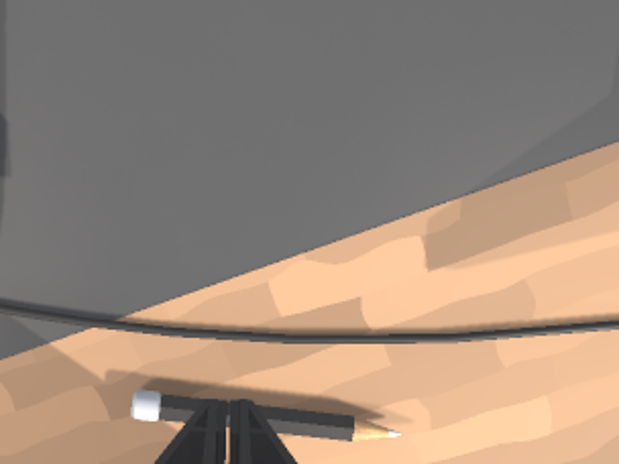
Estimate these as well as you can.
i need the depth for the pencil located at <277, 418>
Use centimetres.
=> 22.0 centimetres
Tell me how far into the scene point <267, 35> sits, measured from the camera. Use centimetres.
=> 19.7 centimetres
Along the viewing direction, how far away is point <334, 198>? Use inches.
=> 8.3 inches
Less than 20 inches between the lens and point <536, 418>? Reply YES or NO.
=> YES
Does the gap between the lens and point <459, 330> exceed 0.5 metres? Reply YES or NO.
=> NO
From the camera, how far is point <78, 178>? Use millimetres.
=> 201 millimetres
